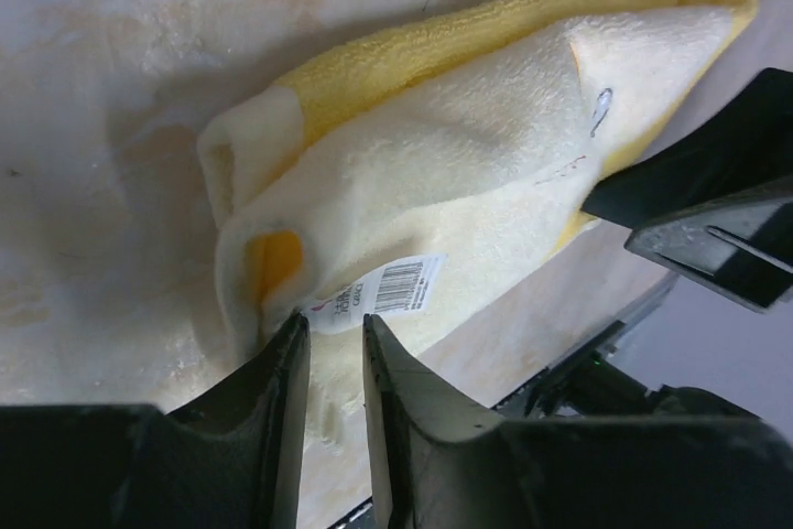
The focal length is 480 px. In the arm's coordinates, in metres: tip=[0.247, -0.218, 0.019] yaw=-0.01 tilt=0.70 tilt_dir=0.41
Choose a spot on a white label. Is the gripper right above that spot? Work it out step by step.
White label: pixel (392, 291)
Where the gripper would land: (333, 326)
Gap right in the image ≈ 0.021 m
Gap up in the image ≈ 0.006 m
Image right, in the arm's axes = (cos(yaw), sin(yaw)) = (cos(-0.01), sin(-0.01)) = (1.000, -0.010)
Image up, in the arm's axes = (-sin(yaw), cos(yaw)) = (0.010, 1.000)
Move = gap right * image right + gap up * image up = 0.021 * (1.000, -0.010) + 0.006 * (0.010, 1.000) = (0.021, 0.006) m
Target = tip + move = (0.247, -0.218) + (0.021, 0.006) = (0.268, -0.212) m
Distance to move = sqrt(0.021^2 + 0.006^2) = 0.022 m
Lined up (within 0.02 m)? 0.022 >= 0.02, so no
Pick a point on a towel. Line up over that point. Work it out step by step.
Towel: pixel (402, 171)
Where the gripper would land: (333, 326)
Gap right in the image ≈ 0.010 m
Gap up in the image ≈ 0.054 m
Image right, in the arm's axes = (cos(yaw), sin(yaw)) = (cos(-0.01), sin(-0.01)) = (1.000, -0.010)
Image up, in the arm's axes = (-sin(yaw), cos(yaw)) = (0.010, 1.000)
Move = gap right * image right + gap up * image up = 0.010 * (1.000, -0.010) + 0.054 * (0.010, 1.000) = (0.011, 0.054) m
Target = tip + move = (0.247, -0.218) + (0.011, 0.054) = (0.258, -0.164) m
Distance to move = sqrt(0.011^2 + 0.054^2) = 0.055 m
Lined up to begin with (within 0.02 m)? 0.055 >= 0.02, so no
